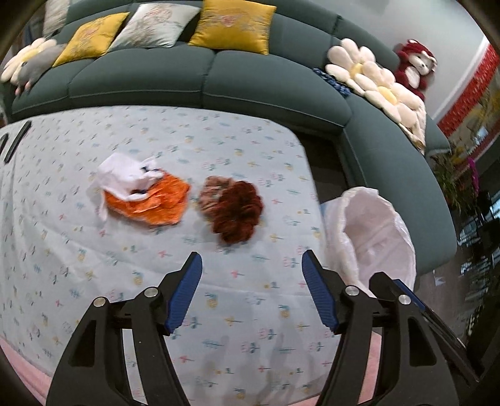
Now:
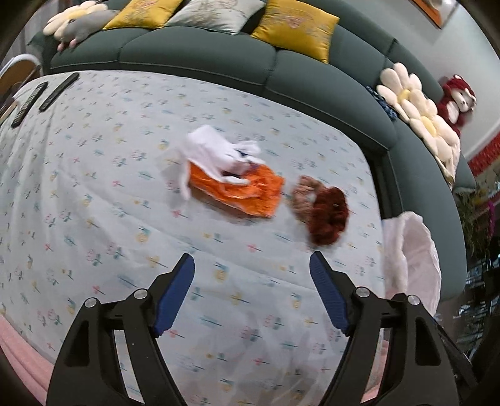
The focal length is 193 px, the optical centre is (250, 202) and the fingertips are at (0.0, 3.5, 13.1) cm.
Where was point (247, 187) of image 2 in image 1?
[148, 201]
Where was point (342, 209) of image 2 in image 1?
[252, 201]
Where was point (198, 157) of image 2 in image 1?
[108, 183]
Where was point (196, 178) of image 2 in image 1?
[111, 201]
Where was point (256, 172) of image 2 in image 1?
[158, 185]
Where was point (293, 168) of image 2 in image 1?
[205, 171]
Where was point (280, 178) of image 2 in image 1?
[185, 184]
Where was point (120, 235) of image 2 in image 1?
[67, 257]
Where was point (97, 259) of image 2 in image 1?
[55, 279]
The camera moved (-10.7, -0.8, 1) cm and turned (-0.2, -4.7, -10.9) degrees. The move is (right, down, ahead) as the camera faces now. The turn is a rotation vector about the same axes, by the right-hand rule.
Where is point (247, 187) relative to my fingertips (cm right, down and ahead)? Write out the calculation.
Match in image 1: (148, 201)
Lens distortion: too large to triangulate
Depth by eye ≈ 22.5 cm
Right of the camera = (x - centre x) × depth / focal length = (247 - 250) × 22.5 / 193 = -0.3 cm
Down from the camera = (y - centre y) × depth / focal length = (187 - 202) × 22.5 / 193 = -1.7 cm
From the fingertips = (right, down, depth) - fingertips = (-0.3, -1.7, 22.5) - (0.0, 3.5, 13.1) = (-0.3, -5.2, 9.4) cm
Would closing now pinch that exact spot? no
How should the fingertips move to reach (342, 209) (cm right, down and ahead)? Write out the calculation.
Match in image 1: (252, 201)
Lens distortion: too large to triangulate
Depth by eye ≈ 25.3 cm
Right of the camera ≈ 13.2 cm
Down from the camera ≈ 0.9 cm
From the fingertips = (right, down, depth) - fingertips = (13.2, 0.9, 25.3) - (0.0, 3.5, 13.1) = (13.2, -2.6, 12.2) cm
Would closing now pinch that exact spot? no
